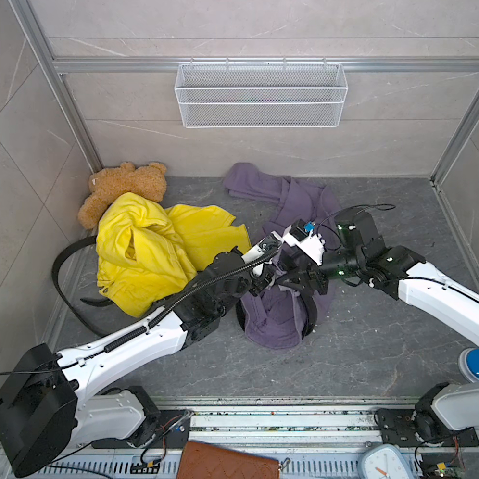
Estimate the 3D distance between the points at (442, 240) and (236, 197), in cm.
65.9
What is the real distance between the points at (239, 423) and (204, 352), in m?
0.175
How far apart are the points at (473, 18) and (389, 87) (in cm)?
23.9
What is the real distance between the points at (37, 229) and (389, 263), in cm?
83.5
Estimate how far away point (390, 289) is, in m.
0.587
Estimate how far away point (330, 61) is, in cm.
91.7
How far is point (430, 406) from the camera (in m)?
0.649
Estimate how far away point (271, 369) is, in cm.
83.2
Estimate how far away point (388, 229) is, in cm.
109.9
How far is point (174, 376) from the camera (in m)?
0.823
